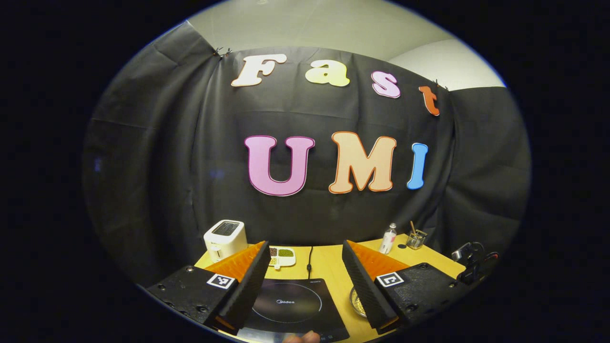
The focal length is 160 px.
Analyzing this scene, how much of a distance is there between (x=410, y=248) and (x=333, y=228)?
17.99 inches

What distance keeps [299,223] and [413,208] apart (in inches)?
26.14

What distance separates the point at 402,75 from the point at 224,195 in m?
1.283

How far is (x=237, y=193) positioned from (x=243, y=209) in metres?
0.090

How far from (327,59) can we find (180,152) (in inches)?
36.30

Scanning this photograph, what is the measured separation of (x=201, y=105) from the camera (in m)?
0.575

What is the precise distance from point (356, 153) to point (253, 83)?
634 mm

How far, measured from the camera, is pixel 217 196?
624 millimetres

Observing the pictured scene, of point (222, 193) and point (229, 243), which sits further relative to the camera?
point (222, 193)

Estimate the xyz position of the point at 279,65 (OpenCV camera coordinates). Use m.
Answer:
(-0.136, -0.643, 0.598)

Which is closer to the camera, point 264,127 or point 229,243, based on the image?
point 229,243

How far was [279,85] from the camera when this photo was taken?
60.1cm

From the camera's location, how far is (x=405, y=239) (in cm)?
67.3

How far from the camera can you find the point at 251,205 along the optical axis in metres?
0.640

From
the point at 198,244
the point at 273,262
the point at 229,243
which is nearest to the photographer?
the point at 229,243

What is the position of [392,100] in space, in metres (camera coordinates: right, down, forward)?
(0.461, -0.441, 0.622)

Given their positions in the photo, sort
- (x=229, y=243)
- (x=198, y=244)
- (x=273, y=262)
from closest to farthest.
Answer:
(x=229, y=243)
(x=273, y=262)
(x=198, y=244)

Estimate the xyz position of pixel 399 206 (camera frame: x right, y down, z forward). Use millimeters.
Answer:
(514, 202, 701)

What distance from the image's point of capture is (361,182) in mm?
647

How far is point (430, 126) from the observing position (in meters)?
0.648

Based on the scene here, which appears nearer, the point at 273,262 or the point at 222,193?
the point at 273,262

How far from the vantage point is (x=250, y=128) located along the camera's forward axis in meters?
0.606

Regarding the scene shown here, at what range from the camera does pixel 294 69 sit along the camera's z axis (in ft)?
1.974
